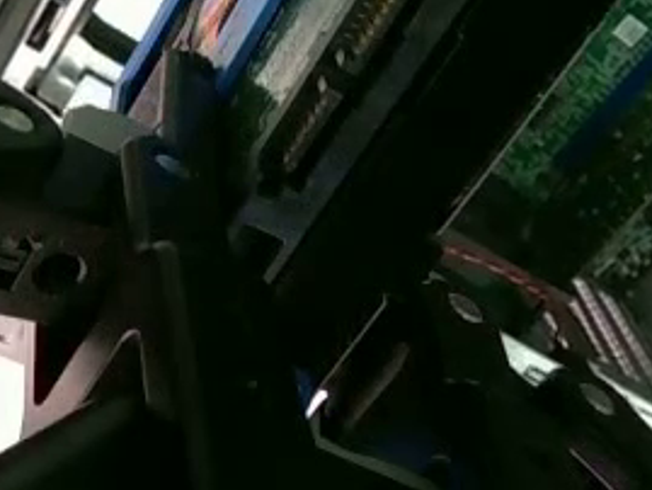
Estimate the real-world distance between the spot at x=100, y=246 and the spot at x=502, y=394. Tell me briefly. They're about 0.049 m apart.
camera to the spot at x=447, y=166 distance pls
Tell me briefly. Roughly 0.120 m from the viewpoint.
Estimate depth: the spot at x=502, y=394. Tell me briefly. Looks like 0.112 m.
